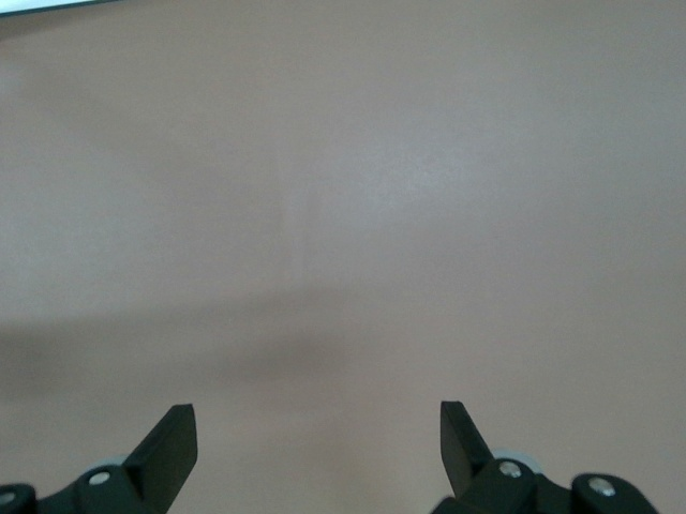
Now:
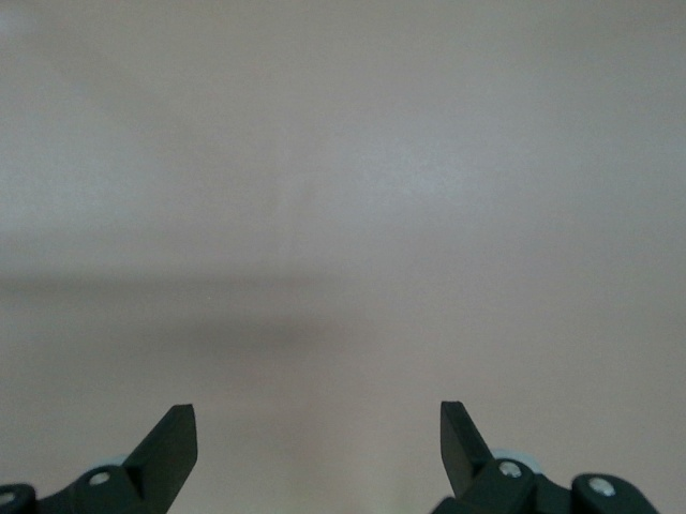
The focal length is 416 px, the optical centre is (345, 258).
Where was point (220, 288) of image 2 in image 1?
[239, 308]
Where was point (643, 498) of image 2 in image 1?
on the gripper
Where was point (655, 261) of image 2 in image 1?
[669, 222]
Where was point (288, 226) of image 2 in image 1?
[299, 238]
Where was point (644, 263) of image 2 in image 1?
[658, 226]
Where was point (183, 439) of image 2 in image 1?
on the gripper
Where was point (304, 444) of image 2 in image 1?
[344, 454]
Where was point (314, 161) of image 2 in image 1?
[315, 170]
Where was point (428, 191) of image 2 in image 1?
[431, 184]
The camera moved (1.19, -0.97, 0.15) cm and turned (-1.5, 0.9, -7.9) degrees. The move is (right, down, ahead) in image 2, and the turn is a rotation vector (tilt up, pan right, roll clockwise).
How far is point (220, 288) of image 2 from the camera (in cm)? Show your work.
Match in image 1: (239, 308)
Lens distortion: small
Corrected for the turn = (239, 308) rotated by (1.5, -0.9, 7.9) degrees = (227, 282)
Shift in x = 227 - 220 = 7 px, too small to triangulate
Estimated depth ≈ 66.2 cm
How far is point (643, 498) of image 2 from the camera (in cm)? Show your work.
Match in image 1: it moves with the camera, so can't triangulate
Estimated depth ≈ 9.2 cm
